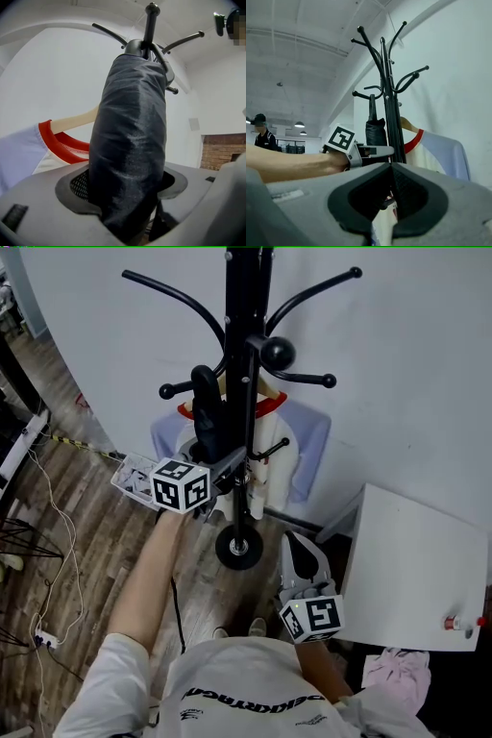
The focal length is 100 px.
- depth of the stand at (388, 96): 13.5 inches
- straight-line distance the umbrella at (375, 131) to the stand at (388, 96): 5.5 inches
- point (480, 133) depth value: 10.3 inches
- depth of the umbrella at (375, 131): 12.5 inches
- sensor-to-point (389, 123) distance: 12.9 inches
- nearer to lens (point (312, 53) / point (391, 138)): point (391, 138)
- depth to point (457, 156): 9.3 inches
